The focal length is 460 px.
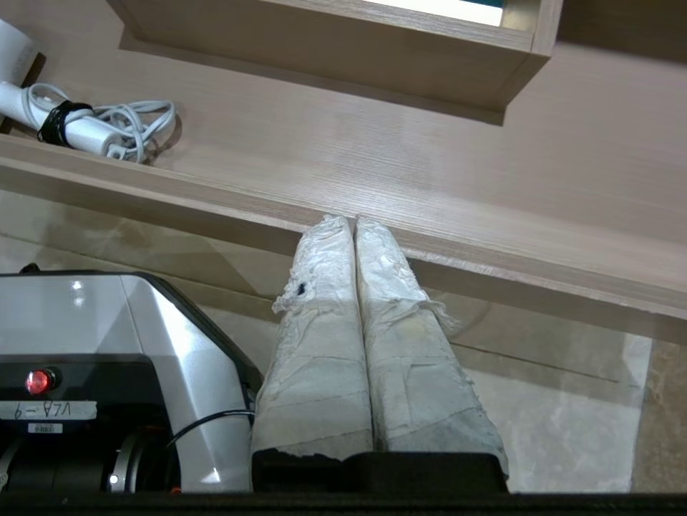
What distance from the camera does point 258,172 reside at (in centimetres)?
50.3

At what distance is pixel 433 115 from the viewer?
51.3cm

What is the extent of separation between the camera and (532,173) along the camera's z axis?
1.683ft

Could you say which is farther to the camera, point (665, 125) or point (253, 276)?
point (253, 276)

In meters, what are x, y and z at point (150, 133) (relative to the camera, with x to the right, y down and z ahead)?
(-0.206, -0.132, 0.476)

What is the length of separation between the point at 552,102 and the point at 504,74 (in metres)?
0.120

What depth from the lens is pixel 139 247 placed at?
75.4 centimetres

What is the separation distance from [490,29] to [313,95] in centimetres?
19.8

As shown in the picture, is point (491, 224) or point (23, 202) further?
point (23, 202)

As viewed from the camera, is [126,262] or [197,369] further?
[126,262]

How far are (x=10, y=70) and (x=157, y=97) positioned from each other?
15.9 cm

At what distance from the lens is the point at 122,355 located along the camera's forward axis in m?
0.492

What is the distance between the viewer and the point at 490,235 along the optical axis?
507 mm

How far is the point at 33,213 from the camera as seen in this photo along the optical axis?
757 millimetres

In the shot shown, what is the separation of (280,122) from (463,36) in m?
0.210

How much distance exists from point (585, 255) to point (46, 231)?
0.807 m

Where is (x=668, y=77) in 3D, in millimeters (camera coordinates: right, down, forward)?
(356, -198, 528)

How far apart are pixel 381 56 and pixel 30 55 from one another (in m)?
0.393

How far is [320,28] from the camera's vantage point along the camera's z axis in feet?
1.360

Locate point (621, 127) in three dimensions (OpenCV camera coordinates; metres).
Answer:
(0.303, -0.142, 0.521)

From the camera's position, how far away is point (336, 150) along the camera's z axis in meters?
0.508
